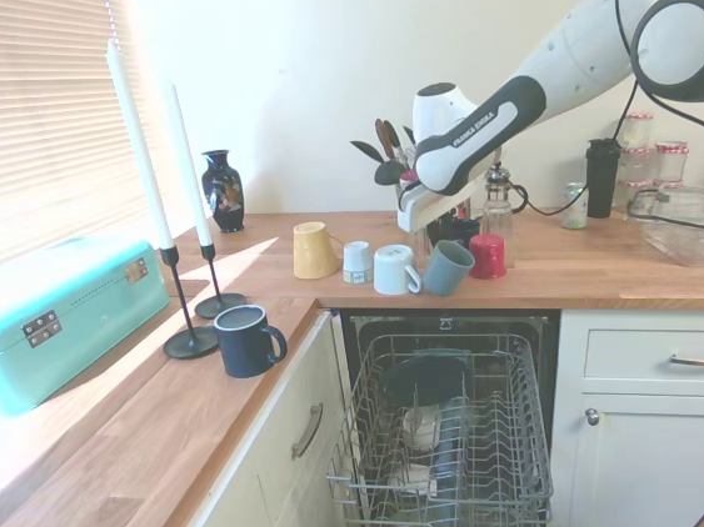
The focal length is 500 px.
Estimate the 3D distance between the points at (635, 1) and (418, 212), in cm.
49.8
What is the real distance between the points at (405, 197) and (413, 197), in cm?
1.4
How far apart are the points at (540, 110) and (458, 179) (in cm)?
16.6
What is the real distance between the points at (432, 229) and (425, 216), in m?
0.067
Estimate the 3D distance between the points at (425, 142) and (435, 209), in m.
0.213
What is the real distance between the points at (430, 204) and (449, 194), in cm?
16.2
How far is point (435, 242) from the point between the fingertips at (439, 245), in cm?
2.5
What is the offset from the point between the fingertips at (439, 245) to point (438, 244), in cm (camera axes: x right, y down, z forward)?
-0.5, -0.1, -2.7
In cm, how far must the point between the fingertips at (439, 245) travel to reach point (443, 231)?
3.7
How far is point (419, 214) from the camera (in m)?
0.943
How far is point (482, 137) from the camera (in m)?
0.701
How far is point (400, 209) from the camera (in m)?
0.926
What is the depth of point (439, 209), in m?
0.979
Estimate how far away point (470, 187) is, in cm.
102.0
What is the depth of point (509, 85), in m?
0.648
